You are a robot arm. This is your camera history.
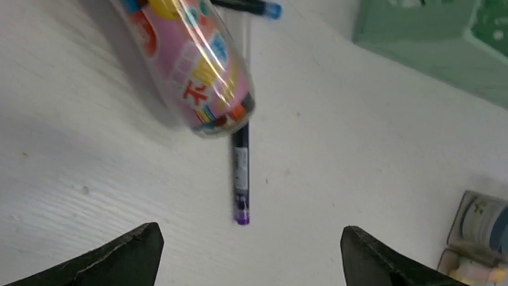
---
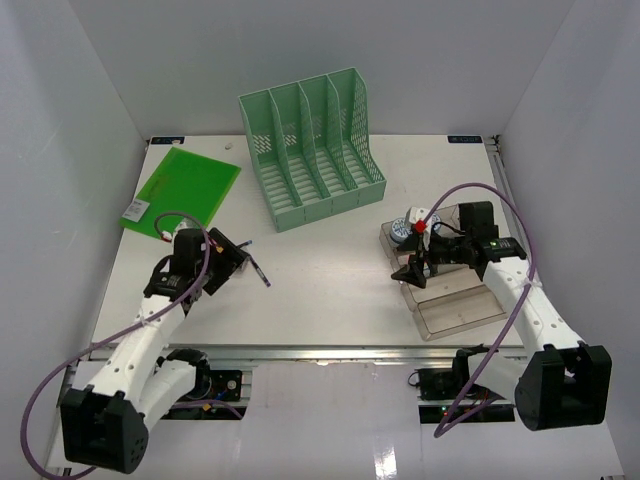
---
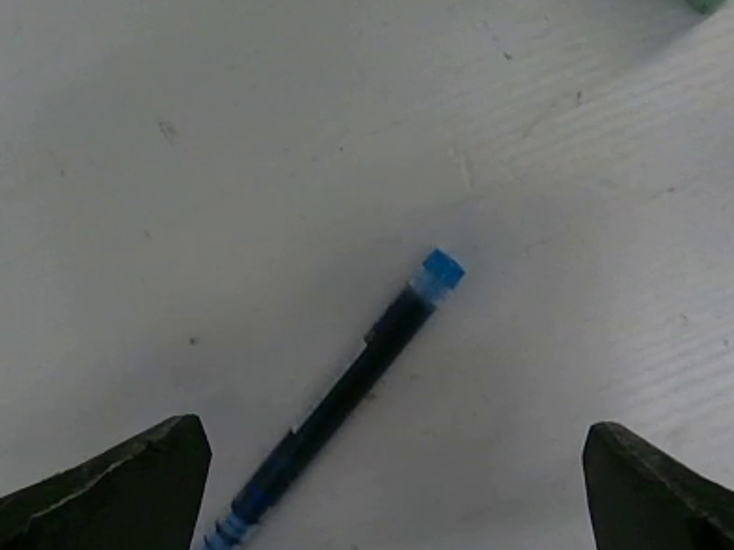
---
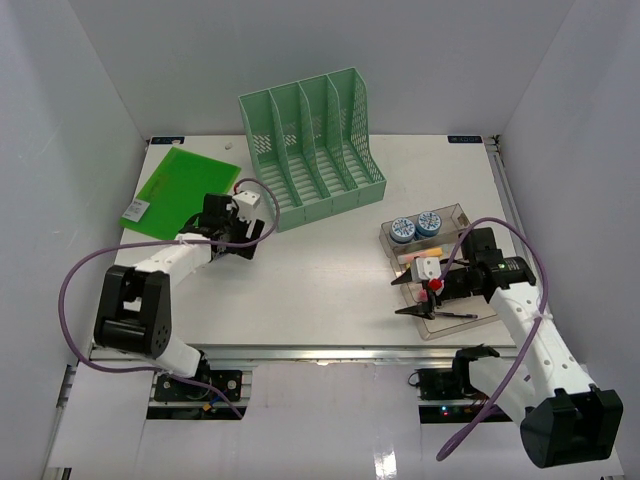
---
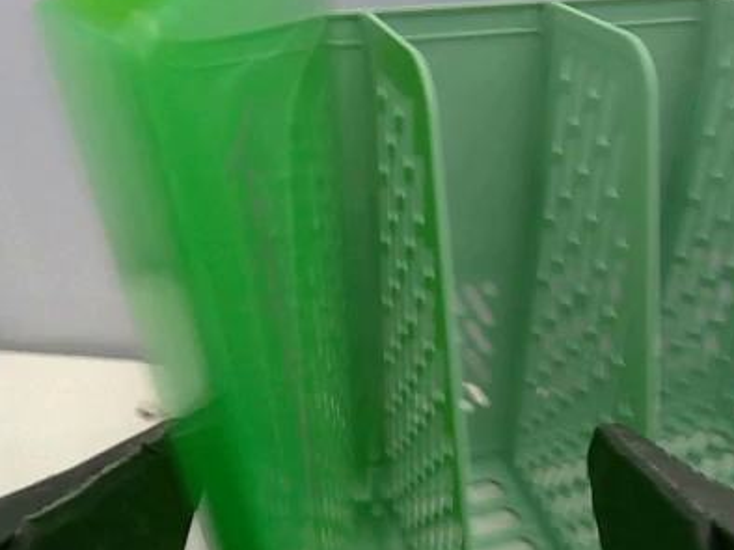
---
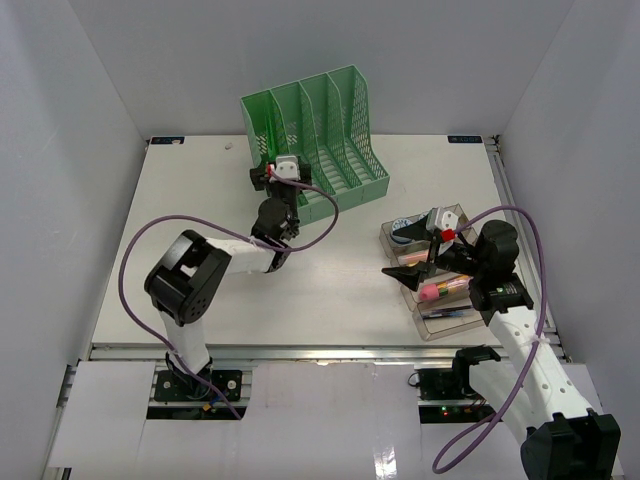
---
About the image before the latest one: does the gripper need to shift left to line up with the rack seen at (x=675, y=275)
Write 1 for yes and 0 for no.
0
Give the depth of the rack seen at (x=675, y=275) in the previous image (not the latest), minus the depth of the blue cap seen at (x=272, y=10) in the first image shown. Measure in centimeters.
16.3 cm
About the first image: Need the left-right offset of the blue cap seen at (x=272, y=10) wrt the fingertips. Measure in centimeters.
right by 1.1 cm
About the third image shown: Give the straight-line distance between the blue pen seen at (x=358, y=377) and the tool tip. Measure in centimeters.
3.3 cm
